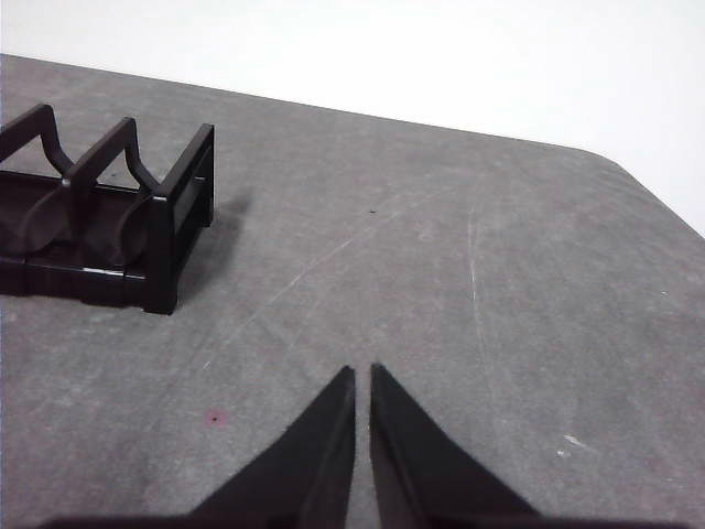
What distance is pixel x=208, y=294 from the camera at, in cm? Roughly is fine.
32 cm

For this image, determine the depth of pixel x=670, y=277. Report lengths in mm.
451 mm

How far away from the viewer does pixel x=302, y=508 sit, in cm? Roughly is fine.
7 cm

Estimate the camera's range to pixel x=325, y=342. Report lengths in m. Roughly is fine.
0.30 m

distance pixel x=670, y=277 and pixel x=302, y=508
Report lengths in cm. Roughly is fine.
48 cm

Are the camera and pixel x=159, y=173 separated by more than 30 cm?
Yep

